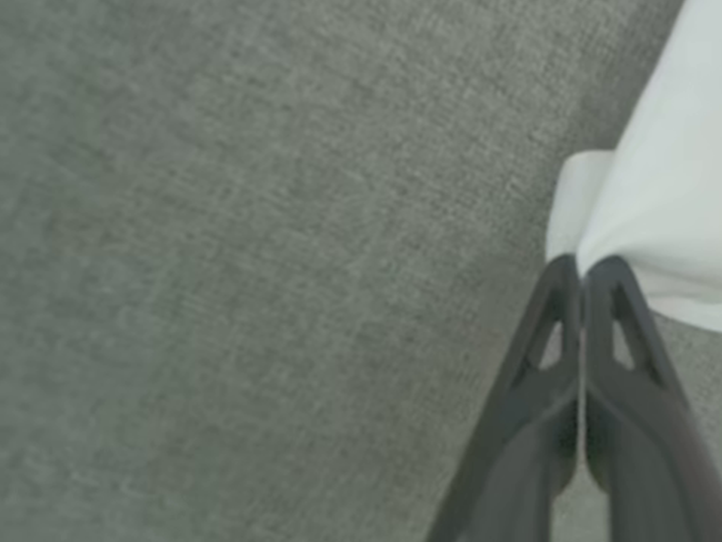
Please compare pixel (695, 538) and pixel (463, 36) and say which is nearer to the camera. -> Pixel (695, 538).
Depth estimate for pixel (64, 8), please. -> Roughly 10 centimetres.
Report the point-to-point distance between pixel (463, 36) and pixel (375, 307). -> Roughly 4 centimetres.
